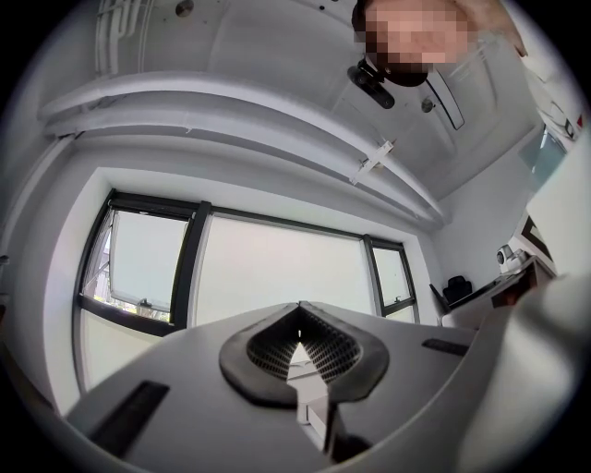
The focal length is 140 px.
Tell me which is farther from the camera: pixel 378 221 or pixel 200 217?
pixel 378 221

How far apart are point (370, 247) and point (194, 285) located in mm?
1696

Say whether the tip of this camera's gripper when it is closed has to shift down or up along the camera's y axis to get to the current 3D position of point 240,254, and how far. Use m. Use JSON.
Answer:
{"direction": "down", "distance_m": 0.083}

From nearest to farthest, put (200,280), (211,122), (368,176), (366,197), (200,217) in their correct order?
(211,122), (200,280), (200,217), (368,176), (366,197)

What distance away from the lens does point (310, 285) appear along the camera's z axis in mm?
1099

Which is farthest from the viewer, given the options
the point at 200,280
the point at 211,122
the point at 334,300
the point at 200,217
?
the point at 334,300

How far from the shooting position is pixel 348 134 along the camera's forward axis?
0.709m

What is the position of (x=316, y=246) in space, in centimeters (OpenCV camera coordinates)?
(18.0, 9.6, 128.7)

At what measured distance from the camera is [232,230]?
101.9 centimetres

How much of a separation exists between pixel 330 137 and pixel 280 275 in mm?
1055

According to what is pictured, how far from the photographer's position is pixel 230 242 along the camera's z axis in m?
0.978

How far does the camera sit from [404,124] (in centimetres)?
151.3

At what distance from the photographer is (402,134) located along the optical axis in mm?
1668

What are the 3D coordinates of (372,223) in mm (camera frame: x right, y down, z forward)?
(758, -129, 1296)

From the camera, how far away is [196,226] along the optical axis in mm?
835

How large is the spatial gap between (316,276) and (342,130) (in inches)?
42.61

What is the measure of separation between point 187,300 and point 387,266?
202.4 centimetres

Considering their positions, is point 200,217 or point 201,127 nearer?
point 201,127

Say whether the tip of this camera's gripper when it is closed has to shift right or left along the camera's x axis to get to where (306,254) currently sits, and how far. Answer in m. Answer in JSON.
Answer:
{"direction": "right", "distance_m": 0.072}

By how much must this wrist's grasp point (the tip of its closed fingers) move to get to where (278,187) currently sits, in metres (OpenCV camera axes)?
(-0.137, -0.388, 0.827)

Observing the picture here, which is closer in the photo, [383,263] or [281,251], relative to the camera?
[281,251]

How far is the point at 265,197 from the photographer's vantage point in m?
0.930

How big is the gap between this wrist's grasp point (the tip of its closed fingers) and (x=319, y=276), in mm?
1113

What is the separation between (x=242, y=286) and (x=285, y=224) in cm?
61.7

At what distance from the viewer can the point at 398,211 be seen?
5.069 feet

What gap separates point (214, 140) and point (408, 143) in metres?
2.893

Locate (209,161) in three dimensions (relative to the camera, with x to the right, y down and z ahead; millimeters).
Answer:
(-597, -510, 792)
